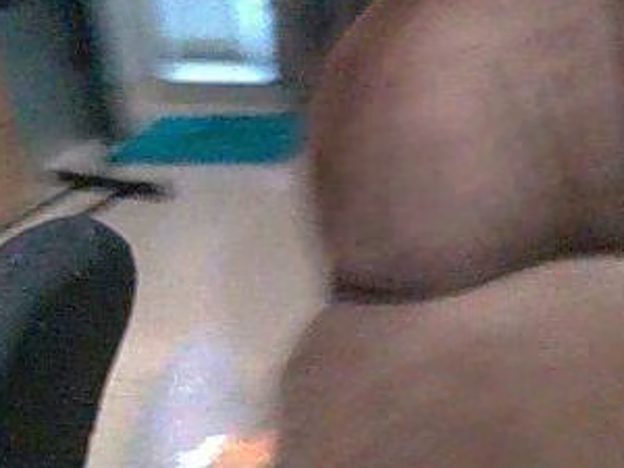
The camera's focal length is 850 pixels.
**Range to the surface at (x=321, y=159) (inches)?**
About 30 in.

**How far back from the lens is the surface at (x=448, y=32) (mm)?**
About 769 mm.

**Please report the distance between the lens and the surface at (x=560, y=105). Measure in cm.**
About 79 cm.

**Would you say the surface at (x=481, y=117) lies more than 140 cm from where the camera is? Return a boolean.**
False

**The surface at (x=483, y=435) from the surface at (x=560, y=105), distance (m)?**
About 0.35 m.

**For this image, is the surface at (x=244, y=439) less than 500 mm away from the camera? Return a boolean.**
False

